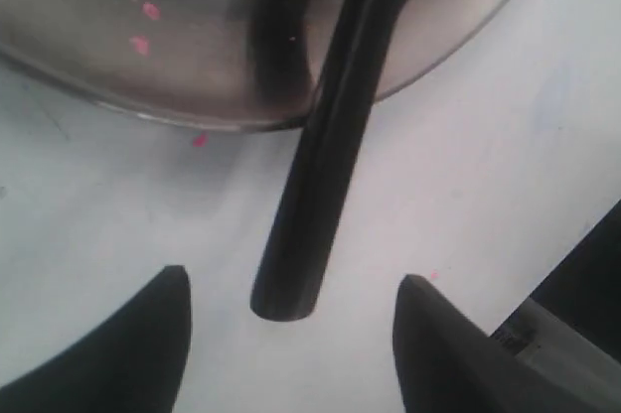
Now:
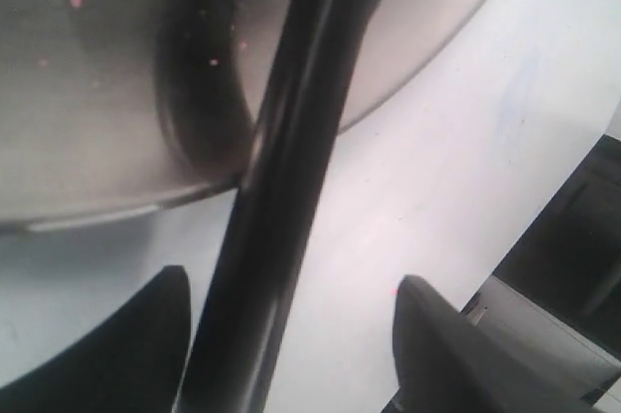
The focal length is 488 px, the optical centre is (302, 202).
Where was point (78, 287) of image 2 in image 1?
[192, 194]
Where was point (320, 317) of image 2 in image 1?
[362, 276]
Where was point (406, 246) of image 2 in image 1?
[443, 229]
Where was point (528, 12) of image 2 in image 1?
[558, 25]
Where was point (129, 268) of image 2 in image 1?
[224, 188]
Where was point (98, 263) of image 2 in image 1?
[205, 179]
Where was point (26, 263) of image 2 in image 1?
[164, 167]
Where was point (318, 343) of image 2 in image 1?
[359, 301]
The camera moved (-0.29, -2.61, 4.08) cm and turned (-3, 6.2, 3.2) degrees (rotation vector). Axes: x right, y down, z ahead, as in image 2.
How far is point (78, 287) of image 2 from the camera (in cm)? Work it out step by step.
Match in image 1: (192, 194)
Lens distortion: small
Without the rotation = (192, 194) rotated by (3, -6.2, -3.2) degrees = (134, 176)
Shift in y = 176 - 287 = -111 px
Pixels from centre = 176 - 202 = -26 px
Depth = (focal length * move down - pixels from centre * move ahead) / shift = (488 * (-2.61) - (-26) * 4.08) / (-111) = (-1273.68 - (-106.08)) / (-111) = -1167.6 / (-111) = 10.5 cm
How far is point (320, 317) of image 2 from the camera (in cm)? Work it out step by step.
Match in image 1: (362, 276)
Lens distortion: small
Without the rotation = (362, 276) rotated by (3, -6.2, -3.2) degrees = (312, 248)
Shift in y = 248 - 317 = -69 px
Pixels from centre = 248 - 202 = 46 px
Depth = (focal length * move down - pixels from centre * move ahead) / shift = (488 * (-2.61) - 46 * 4.08) / (-69) = (-1273.68 - 187.68) / (-69) = -1461.36 / (-69) = 21.2 cm
